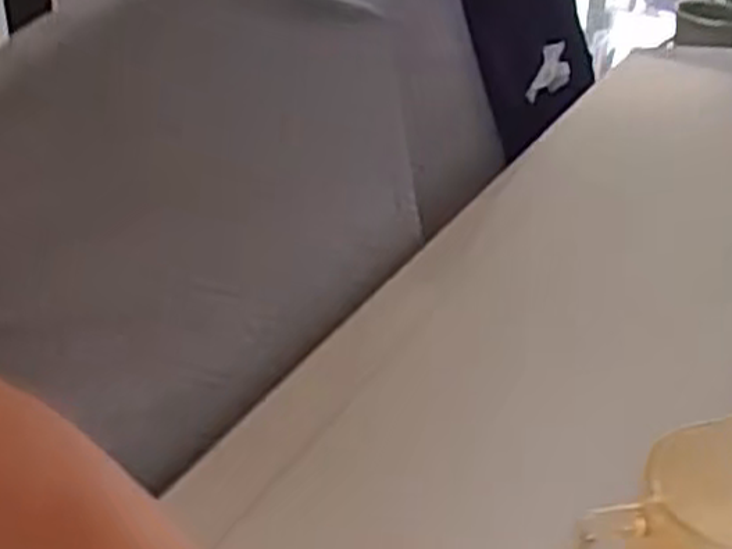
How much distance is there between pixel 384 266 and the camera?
678mm

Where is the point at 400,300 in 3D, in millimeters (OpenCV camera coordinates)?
(23, 17, 642)

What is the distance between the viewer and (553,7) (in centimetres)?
98.8

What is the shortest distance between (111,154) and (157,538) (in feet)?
0.902

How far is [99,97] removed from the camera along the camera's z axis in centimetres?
50.8

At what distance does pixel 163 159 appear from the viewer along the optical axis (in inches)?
20.89

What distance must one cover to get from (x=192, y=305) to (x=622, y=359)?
33.4 centimetres

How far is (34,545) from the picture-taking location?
0.264 meters

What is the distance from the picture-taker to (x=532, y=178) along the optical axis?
2.954 feet

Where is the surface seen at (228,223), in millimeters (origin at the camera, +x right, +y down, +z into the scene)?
(-69, -26, 542)

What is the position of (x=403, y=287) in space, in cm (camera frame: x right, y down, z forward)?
(2.5, 0.8, 65.1)

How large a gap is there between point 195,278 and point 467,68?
460 millimetres

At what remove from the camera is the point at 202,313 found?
21.70 inches

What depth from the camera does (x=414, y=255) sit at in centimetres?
67.6

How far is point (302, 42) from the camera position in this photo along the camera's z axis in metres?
0.576

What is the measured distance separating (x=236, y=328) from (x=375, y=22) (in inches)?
8.71
